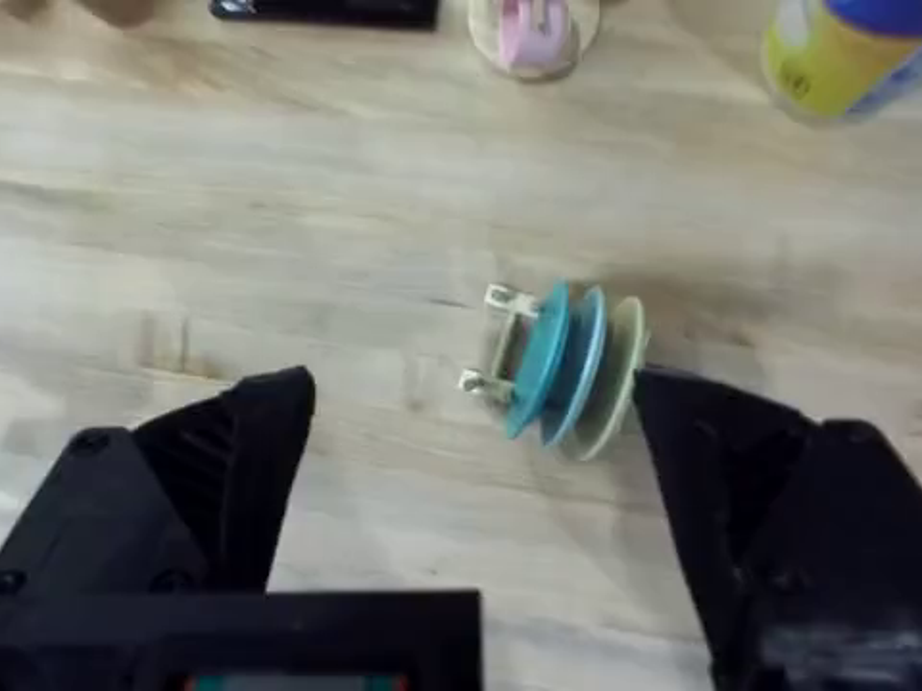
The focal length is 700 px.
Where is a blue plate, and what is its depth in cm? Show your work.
Pixel: (548, 334)
Endpoints: (514, 436), (567, 285)
Size in the image = sqrt((567 - 514)^2 + (436 - 285)^2) = 160 px
Actual size: about 10.8 cm
Distance from the camera = focal length * actual size / size in the image = 700 * 10.8 / 160 = 47.3 cm
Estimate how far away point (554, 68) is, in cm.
53.7
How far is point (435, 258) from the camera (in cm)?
55.5
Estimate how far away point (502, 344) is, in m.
0.543
